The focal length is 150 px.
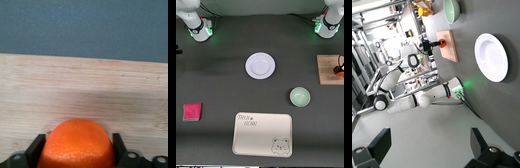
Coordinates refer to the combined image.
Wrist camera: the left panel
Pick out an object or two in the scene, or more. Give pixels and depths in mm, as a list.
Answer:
- orange (76, 152): 111 mm

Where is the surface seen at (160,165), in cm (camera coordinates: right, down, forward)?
(4.9, 5.2, 9.5)

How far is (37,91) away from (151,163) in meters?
0.12

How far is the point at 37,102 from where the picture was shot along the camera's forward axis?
0.16 metres

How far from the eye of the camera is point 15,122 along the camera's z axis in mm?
167

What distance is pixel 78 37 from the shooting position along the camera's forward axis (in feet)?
0.53

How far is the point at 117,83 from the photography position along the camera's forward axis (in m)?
0.15

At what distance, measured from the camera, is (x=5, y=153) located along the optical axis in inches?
6.88

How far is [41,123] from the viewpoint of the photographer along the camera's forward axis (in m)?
0.17

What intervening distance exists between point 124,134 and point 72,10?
13.9 cm

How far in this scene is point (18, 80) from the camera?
0.521 ft

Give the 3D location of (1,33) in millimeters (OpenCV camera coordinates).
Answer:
(-86, -53, 164)

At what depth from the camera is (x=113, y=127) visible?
0.16 metres

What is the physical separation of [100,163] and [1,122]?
0.12m

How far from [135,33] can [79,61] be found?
0.214 ft
